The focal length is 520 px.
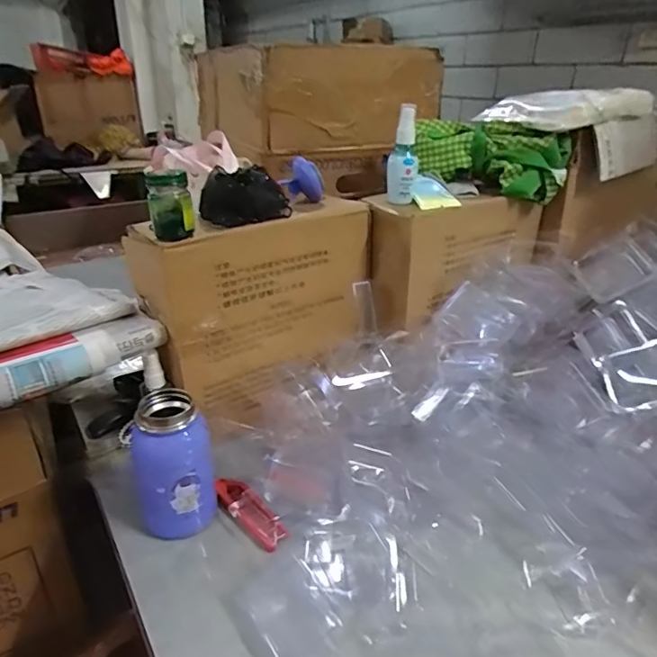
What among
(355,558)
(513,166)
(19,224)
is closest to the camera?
(355,558)

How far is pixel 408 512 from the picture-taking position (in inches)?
21.05

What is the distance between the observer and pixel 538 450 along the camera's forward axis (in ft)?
1.900

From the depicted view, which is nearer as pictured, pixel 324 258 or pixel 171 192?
pixel 171 192

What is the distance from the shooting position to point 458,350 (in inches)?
25.33

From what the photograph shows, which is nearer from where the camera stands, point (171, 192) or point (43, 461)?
point (171, 192)

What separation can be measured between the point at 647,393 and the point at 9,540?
78.1 cm

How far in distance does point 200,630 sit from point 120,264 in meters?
1.106

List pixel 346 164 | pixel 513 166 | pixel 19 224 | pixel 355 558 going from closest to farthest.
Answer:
pixel 355 558
pixel 513 166
pixel 346 164
pixel 19 224

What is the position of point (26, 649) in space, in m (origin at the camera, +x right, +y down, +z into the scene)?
(-0.417, 0.443, 0.713)

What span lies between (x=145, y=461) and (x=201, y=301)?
180 mm

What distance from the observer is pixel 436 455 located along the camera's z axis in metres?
0.580

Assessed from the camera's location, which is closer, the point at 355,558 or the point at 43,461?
the point at 355,558

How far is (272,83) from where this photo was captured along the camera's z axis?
0.802m

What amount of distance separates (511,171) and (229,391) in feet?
1.586

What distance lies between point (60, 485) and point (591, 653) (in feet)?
3.682

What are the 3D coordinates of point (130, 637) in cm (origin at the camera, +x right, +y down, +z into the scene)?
(-26.1, 40.7, 68.0)

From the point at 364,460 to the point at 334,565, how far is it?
113mm

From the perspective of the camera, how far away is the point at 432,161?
0.764 metres

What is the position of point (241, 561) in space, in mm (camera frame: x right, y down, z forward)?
(-84, 225, 500)

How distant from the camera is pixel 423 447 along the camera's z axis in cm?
58.7

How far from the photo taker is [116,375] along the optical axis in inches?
30.22

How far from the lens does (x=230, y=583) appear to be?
0.474 m
